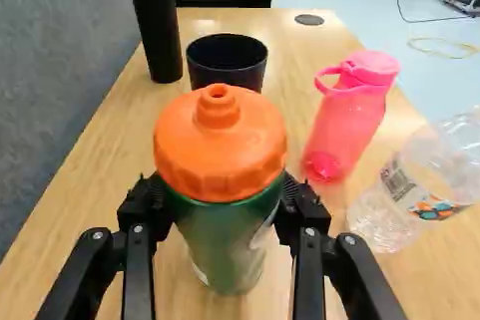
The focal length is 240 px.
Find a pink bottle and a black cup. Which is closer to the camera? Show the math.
Pink bottle: pixel (350, 112), depth ≈ 25.1 cm
Black cup: pixel (231, 59), depth ≈ 29.9 cm
Depths: 25.1 < 29.9
Closer to the camera: pink bottle
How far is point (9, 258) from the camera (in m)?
0.262
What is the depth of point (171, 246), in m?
0.273
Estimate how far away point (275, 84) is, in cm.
50.2
